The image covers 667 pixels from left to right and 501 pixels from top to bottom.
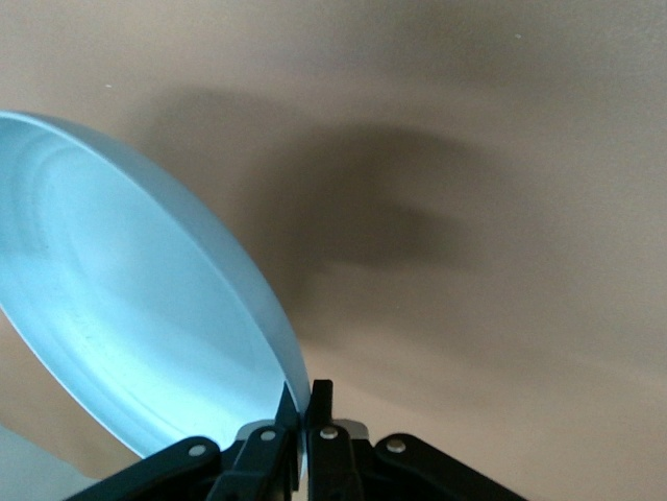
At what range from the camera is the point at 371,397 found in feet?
1.023

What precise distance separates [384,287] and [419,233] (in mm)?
47

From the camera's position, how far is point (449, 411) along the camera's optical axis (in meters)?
0.287

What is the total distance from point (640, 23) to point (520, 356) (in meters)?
0.173

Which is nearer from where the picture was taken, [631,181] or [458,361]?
[631,181]

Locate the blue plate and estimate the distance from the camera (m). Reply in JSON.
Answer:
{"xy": [126, 303], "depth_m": 0.205}

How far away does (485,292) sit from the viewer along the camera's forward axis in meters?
0.228

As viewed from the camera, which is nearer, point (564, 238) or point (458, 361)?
point (564, 238)

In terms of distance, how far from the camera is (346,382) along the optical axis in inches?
12.41

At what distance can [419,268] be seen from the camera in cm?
23.8

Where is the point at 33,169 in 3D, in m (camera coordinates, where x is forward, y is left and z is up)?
(0.166, 0.125, 0.034)

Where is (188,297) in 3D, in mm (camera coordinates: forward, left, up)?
(181, 67, -21)

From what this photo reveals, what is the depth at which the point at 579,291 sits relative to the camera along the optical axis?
0.205 metres

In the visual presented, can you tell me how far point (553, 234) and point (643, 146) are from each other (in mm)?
51

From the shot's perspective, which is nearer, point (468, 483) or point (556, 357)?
point (468, 483)

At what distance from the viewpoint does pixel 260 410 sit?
0.193 m

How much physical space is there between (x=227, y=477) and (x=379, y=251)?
16.8 centimetres

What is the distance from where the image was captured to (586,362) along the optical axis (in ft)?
0.736
